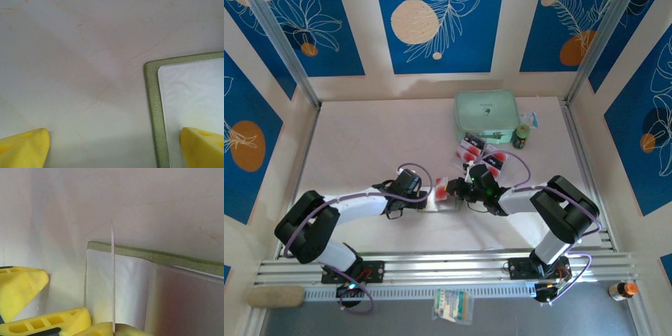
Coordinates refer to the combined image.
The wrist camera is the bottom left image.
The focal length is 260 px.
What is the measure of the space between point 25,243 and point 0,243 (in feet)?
0.444

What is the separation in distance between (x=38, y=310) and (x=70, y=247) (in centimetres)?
10.1

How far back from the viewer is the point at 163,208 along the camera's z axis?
0.142m

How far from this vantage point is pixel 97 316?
0.625 ft

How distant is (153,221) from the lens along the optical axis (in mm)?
148

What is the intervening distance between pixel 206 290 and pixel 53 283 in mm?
174

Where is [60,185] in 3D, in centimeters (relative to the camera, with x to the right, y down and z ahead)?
(-5.1, -6.5, 25.1)

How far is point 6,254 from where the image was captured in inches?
16.06

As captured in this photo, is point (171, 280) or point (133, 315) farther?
point (133, 315)

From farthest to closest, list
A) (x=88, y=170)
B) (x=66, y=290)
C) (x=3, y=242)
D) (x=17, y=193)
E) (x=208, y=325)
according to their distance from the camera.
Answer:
(x=3, y=242) → (x=17, y=193) → (x=66, y=290) → (x=88, y=170) → (x=208, y=325)

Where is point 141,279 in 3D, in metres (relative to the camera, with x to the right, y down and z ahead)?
(0.017, 0.016, 0.155)

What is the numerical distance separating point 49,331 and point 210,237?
0.104m

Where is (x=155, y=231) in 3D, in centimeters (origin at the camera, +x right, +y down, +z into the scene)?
(2.5, -1.2, 14.7)

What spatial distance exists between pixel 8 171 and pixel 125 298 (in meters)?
0.341

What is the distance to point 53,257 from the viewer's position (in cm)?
26.1

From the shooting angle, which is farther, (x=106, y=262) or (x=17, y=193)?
(x=17, y=193)

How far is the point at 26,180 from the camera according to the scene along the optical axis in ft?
1.107

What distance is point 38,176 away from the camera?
299 mm

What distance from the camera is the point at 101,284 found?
7.46 inches

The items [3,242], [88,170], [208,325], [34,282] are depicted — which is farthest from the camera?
[3,242]

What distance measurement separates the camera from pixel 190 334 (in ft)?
0.412

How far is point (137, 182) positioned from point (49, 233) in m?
0.139
